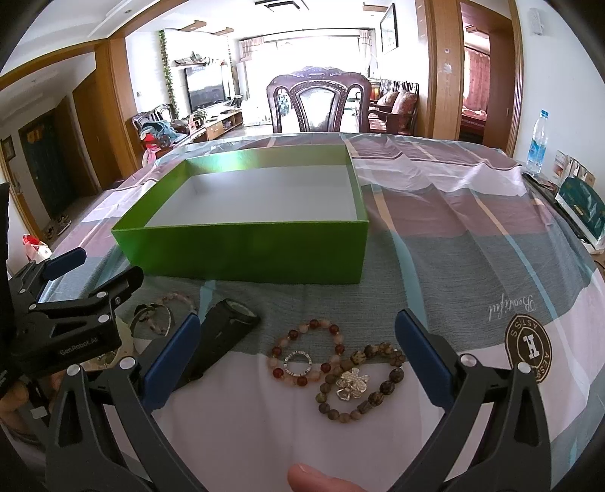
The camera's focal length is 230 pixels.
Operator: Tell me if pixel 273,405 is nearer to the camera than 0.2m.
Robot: Yep
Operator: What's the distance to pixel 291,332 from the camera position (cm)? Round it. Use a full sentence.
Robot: Pixel 291,332 appears at a camera distance of 19cm.
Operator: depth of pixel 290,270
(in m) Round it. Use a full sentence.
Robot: The camera is separated from pixel 290,270 by 0.21m.
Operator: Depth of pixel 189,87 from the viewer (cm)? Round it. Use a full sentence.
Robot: The camera is separated from pixel 189,87 by 308cm.
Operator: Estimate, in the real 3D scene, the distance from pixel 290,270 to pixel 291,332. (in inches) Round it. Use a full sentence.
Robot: The segment joining pixel 290,270 and pixel 291,332 has a length of 2in.
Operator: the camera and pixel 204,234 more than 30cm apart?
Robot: Nope
